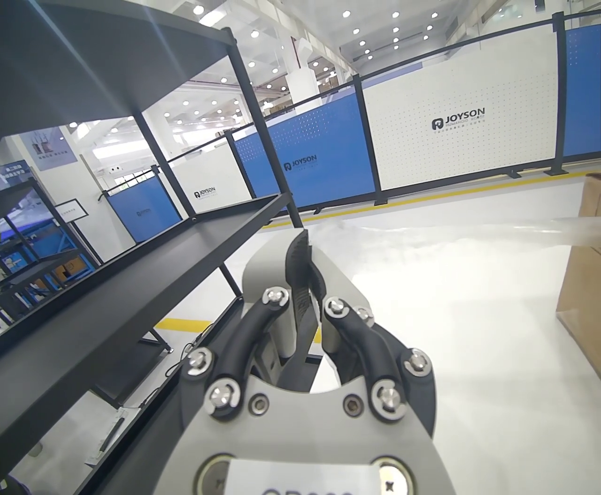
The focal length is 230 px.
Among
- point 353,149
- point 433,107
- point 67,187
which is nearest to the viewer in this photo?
point 433,107

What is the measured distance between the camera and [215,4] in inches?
131.04

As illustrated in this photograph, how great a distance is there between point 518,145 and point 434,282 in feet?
7.444

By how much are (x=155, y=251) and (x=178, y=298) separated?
336mm

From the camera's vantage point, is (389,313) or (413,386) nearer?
(413,386)

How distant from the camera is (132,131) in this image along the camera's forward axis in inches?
167.42

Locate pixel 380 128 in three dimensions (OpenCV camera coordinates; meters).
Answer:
(0.661, -1.082, 2.006)

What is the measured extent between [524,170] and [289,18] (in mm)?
4480

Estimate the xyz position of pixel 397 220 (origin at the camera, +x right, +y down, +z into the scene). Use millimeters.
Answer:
(780, -235, 1928)

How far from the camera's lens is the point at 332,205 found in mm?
2571

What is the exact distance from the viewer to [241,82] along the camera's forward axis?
45.7 cm

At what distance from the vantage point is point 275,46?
12.645ft

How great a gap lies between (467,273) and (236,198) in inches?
109.57

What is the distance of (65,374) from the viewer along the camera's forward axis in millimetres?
178

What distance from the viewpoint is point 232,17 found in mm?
3565

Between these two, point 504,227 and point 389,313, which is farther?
point 504,227

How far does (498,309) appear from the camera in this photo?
10.53 inches

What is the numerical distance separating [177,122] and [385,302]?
598.5 cm

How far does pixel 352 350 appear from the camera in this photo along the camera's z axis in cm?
7.9

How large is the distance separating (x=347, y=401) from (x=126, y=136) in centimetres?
588.6

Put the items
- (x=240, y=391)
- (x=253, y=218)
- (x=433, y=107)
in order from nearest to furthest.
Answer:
(x=240, y=391) < (x=253, y=218) < (x=433, y=107)

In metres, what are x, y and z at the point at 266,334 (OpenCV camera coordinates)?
(-0.016, 0.034, 0.087)

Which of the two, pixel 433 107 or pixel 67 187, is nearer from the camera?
pixel 433 107
